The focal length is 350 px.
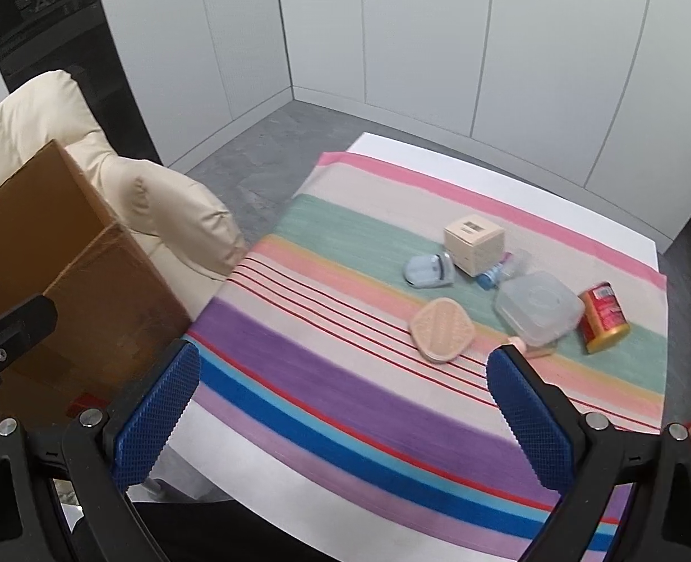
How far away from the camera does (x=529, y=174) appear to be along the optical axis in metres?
1.096

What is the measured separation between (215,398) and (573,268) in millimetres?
451

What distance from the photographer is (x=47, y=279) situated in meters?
0.401

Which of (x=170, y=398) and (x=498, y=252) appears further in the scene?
(x=498, y=252)

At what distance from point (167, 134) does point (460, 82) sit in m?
1.077

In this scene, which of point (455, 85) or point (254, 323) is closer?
point (254, 323)

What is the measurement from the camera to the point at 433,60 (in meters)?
0.984

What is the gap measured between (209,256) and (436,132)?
109.2cm

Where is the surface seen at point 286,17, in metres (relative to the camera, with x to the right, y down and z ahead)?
(-0.252, -1.118, 1.151)

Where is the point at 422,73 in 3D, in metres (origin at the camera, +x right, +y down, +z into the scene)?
(0.281, -0.732, 1.049)

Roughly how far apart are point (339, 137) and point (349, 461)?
49.72 inches

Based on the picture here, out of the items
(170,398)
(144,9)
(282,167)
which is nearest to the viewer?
(170,398)

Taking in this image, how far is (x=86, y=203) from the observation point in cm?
41.0

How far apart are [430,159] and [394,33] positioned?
824 mm

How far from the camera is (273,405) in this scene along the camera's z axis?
1.035ft

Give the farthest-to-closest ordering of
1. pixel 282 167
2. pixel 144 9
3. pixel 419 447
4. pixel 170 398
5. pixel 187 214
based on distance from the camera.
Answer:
pixel 282 167 > pixel 144 9 > pixel 187 214 > pixel 419 447 > pixel 170 398

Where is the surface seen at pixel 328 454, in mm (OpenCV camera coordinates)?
(-14, 159, 288)

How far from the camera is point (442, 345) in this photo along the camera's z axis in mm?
326

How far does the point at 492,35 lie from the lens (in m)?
0.793

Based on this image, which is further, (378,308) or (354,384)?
(378,308)

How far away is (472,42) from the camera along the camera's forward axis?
850 millimetres

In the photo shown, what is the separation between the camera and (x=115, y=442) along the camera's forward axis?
6.0 cm

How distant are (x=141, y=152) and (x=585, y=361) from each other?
134.5 cm
